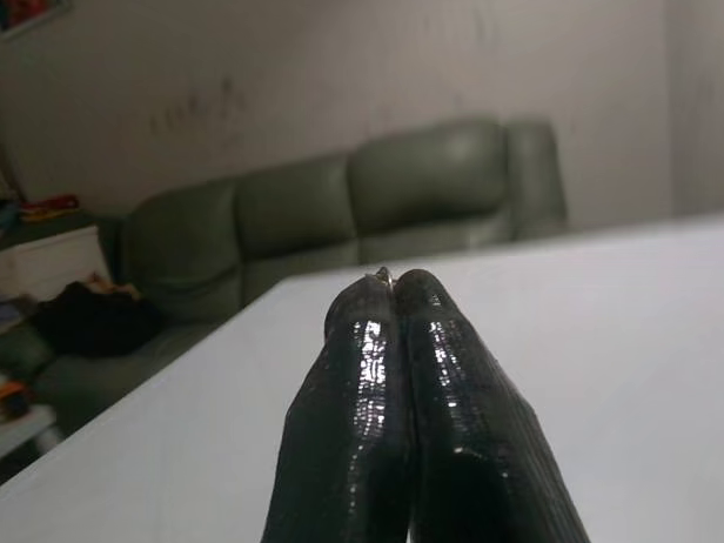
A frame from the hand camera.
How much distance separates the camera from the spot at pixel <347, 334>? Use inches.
2.8 in.
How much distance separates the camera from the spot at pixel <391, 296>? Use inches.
3.4 in.
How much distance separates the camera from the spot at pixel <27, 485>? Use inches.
16.9 in.
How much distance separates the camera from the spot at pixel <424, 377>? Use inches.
2.6 in.
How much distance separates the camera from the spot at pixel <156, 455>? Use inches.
17.0 in.
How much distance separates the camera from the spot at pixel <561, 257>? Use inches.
32.5 in.
